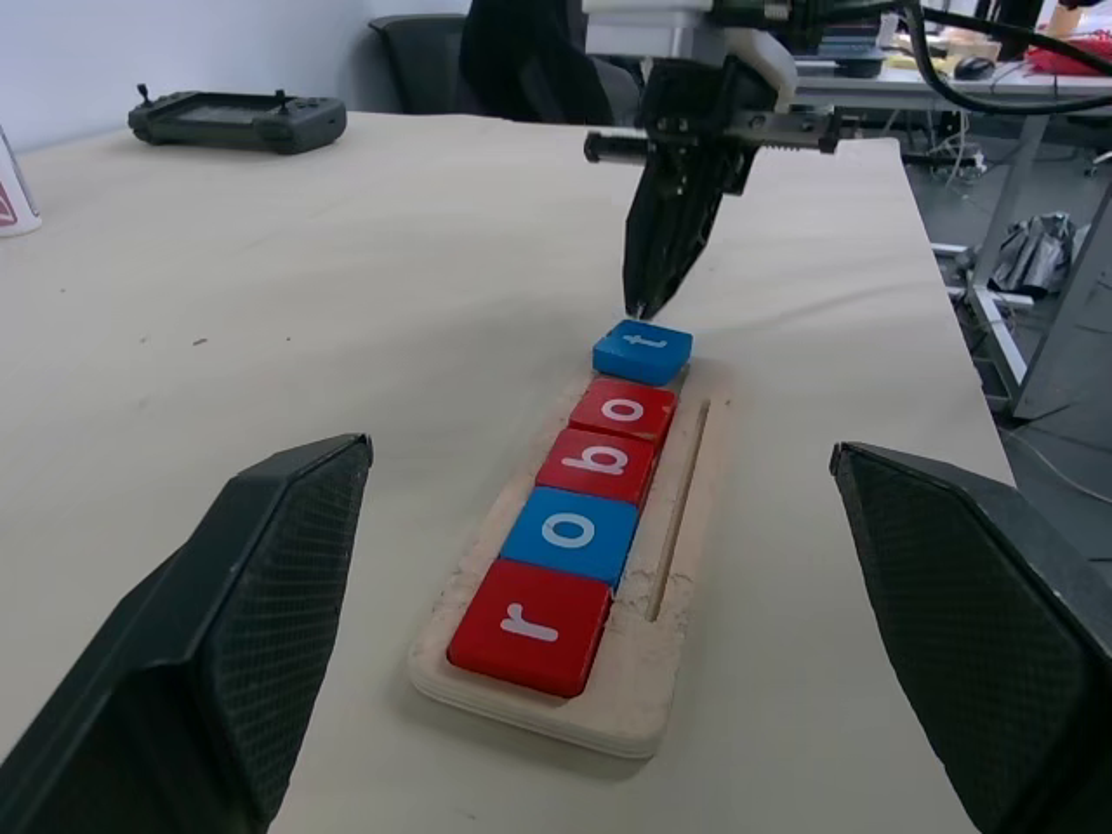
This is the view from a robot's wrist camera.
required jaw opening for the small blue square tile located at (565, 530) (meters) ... 0.029
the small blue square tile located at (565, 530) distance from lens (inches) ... 6.8
